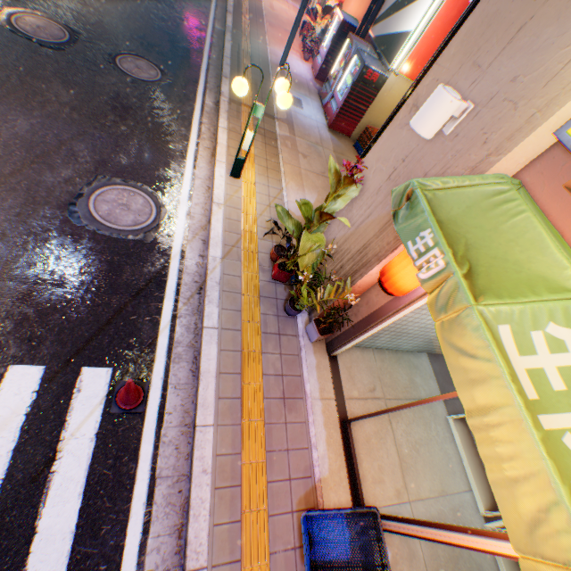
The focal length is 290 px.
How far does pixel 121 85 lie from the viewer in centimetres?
684

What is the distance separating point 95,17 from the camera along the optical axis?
7.84 meters

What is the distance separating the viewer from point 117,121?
6.16 meters

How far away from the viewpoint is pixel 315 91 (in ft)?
36.7

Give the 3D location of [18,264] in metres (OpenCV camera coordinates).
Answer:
(-3.72, -0.29, 3.97)

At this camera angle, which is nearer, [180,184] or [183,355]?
[183,355]

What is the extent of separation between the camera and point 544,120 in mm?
2285

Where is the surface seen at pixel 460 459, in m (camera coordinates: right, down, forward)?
(3.17, 3.13, 5.16)

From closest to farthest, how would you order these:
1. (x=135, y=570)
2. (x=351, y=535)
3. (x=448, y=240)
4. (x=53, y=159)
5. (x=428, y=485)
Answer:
(x=448, y=240) < (x=135, y=570) < (x=351, y=535) < (x=428, y=485) < (x=53, y=159)

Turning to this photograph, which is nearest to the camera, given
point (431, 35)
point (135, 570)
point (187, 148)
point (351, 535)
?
point (135, 570)

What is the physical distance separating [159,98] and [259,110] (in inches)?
142

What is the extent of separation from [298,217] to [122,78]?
217 inches

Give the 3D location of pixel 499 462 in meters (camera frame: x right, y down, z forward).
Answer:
(1.19, 0.98, 1.59)

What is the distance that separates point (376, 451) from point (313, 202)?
18.3 ft

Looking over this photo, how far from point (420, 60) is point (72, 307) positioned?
10.6 metres

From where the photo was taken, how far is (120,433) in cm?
350

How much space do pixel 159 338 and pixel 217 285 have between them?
4.08 ft

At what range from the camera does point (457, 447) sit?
5254 millimetres

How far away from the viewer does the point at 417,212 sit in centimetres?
240

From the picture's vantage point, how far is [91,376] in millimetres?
3664

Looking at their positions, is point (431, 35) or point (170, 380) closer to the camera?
point (170, 380)

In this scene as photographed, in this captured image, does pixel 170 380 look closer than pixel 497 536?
No

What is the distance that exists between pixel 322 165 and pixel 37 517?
888cm
